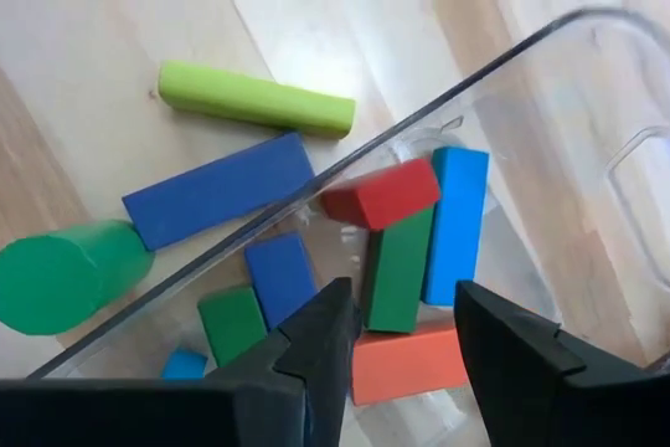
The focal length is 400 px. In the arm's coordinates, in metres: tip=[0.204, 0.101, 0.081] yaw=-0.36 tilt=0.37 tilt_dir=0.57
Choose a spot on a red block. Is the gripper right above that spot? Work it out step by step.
Red block: pixel (376, 199)
Spot straight below the gripper: (350, 251)
Error right in the picture ≈ -0.005 m, after correcting for the viewing angle (in raw pixels, the point is right of the landing spot)
Error up in the picture ≈ 0.025 m
Picture right, in the arm's axes = (cos(yaw), sin(yaw)) = (cos(-0.36), sin(-0.36)) = (0.936, -0.352)
Picture up, in the arm's axes = (-sin(yaw), cos(yaw)) = (0.352, 0.936)
Move = error right · picture right + error up · picture up = -0.005 · (0.936, -0.352) + 0.025 · (0.352, 0.936) = (0.004, 0.025) m
Target = tip + move = (0.204, 0.101) + (0.004, 0.025) = (0.208, 0.126) m
Length of the move = √(0.004² + 0.025²) = 0.025 m
Lined up (within 0.02 m)? 0.025 ≥ 0.02, so no
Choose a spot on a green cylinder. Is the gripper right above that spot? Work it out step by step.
Green cylinder: pixel (63, 271)
Spot straight below the gripper: (350, 251)
Error right in the picture ≈ -0.095 m
Error up in the picture ≈ 0.004 m
Picture right, in the arm's axes = (cos(yaw), sin(yaw)) = (cos(-0.36), sin(-0.36)) = (0.936, -0.352)
Picture up, in the arm's axes = (-sin(yaw), cos(yaw)) = (0.352, 0.936)
Move = error right · picture right + error up · picture up = -0.095 · (0.936, -0.352) + 0.004 · (0.352, 0.936) = (-0.088, 0.037) m
Target = tip + move = (0.204, 0.101) + (-0.088, 0.037) = (0.116, 0.138) m
Length of the move = √((-0.088)² + 0.037²) = 0.095 m
Lined up (within 0.02 m)? 0.095 ≥ 0.02, so no
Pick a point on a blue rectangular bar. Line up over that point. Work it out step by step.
Blue rectangular bar: pixel (458, 163)
Spot straight below the gripper: (350, 251)
Error right in the picture ≈ 0.047 m
Error up in the picture ≈ 0.042 m
Picture right, in the arm's axes = (cos(yaw), sin(yaw)) = (cos(-0.36), sin(-0.36)) = (0.936, -0.352)
Picture up, in the arm's axes = (-sin(yaw), cos(yaw)) = (0.352, 0.936)
Move = error right · picture right + error up · picture up = 0.047 · (0.936, -0.352) + 0.042 · (0.352, 0.936) = (0.059, 0.023) m
Target = tip + move = (0.204, 0.101) + (0.059, 0.023) = (0.263, 0.124) m
Length of the move = √(0.059² + 0.023²) = 0.063 m
Lined up to begin with (within 0.02 m)? 0.063 ≥ 0.02, so no
